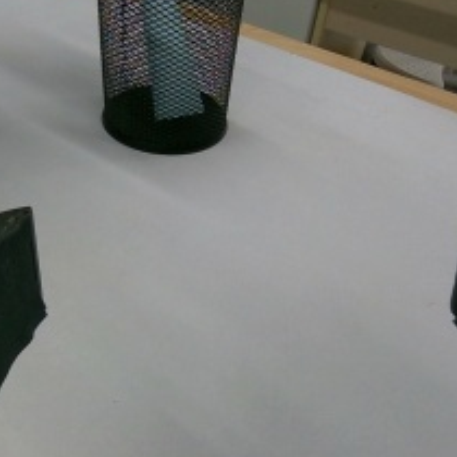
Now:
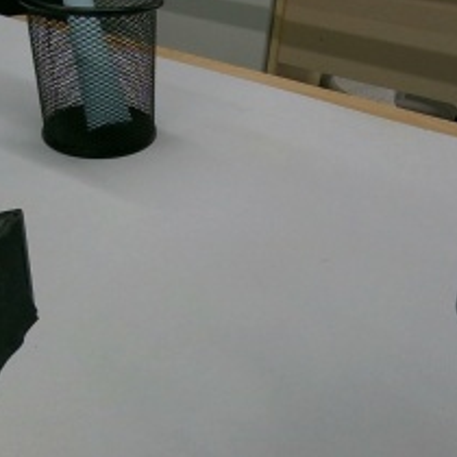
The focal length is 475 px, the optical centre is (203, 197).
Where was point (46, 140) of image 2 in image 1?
[108, 129]
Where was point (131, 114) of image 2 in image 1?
[203, 107]
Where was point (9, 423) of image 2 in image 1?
out of view
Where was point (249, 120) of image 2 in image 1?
[324, 113]
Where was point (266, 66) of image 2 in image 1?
[312, 33]
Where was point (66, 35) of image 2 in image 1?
[142, 16]
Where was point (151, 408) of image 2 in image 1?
out of view
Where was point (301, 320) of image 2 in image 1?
[407, 380]
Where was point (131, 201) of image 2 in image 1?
[204, 210]
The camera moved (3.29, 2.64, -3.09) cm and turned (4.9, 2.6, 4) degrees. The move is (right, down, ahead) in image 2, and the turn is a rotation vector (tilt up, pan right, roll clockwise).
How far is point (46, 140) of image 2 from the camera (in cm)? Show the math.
In image 1: (108, 129)
Lens distortion: small
With the camera's turn undone = (108, 129) rotated by (-4.9, -2.6, -4) degrees = (83, 177)
Shift in x = 83 - 46 = 37 px
Pixels from centre = 83 - 203 = -120 px
Depth = (focal length * move right - pixels from centre * move ahead) / shift = (475 * 3.29 - (-120) * (-3.09)) / 37 = (1562.75 - 370.8) / 37 = 1191.95 / 37 = 32.2 cm
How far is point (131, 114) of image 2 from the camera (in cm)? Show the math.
In image 1: (203, 107)
Lens distortion: small
With the camera's turn undone = (203, 107) rotated by (-4.9, -2.6, -4) degrees = (177, 149)
Shift in x = 177 - 131 = 46 px
Pixels from centre = 177 - 203 = -26 px
Depth = (focal length * move right - pixels from centre * move ahead) / shift = (475 * 3.29 - (-26) * (-3.09)) / 46 = (1562.75 - 80.34) / 46 = 1482.41 / 46 = 32.2 cm
